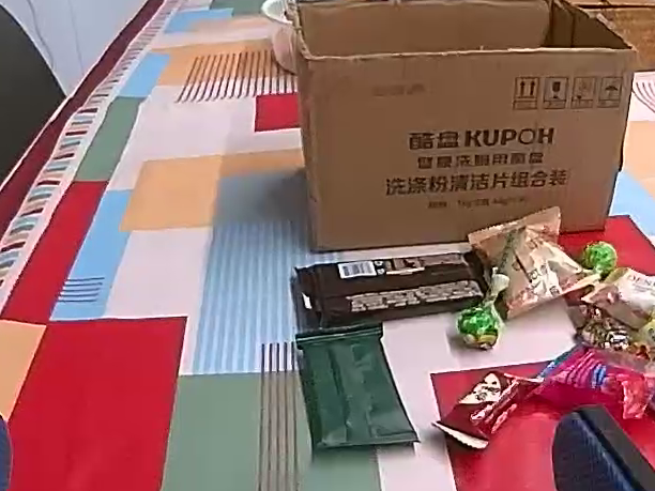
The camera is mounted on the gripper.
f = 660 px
Q1. Please state which is bigger in real life, the green packet or the cardboard box at <470, 111>.
A1. The cardboard box

Q2. Which way must the cardboard box at <470, 111> move to reach the green packet, left or right?
A2. Left

Q3. For moving the cardboard box at <470, 111> to the green packet, state the direction in the image: up or down.
A3. Down

